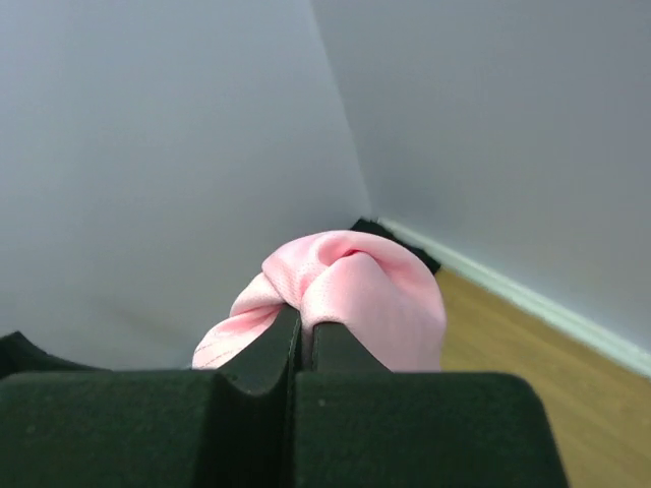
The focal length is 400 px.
The estimated depth of the cloth located at (x=351, y=290) from the camera is 12 centimetres.
Relative to the camera, the point at (x=427, y=149) sits at a depth of 73 centimetres.
The z-distance from the camera to the point at (x=124, y=311) is 77 centimetres.
The scene depth at the point at (x=560, y=225) is 60 centimetres.
Measured from the camera, the point at (x=133, y=368) is 84 centimetres away.
